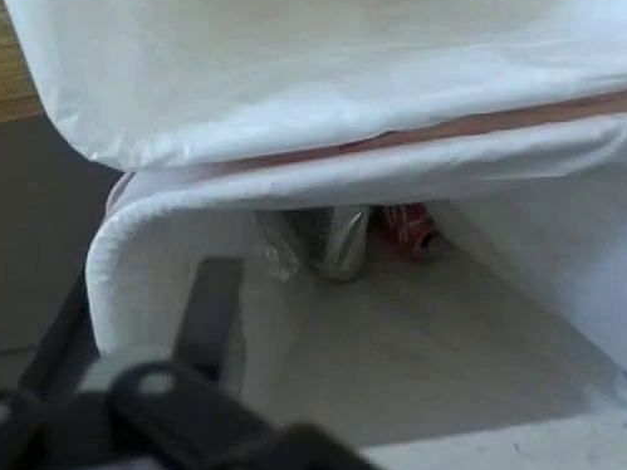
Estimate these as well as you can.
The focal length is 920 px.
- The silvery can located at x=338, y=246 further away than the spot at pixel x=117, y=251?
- Yes
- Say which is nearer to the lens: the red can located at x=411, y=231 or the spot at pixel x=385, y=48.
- The spot at pixel x=385, y=48
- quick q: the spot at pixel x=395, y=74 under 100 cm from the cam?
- Yes
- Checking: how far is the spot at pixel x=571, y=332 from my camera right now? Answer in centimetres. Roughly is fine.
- 64 cm
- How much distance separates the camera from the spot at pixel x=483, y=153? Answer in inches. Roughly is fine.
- 18 in
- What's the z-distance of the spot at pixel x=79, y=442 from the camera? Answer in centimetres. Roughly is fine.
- 11 cm
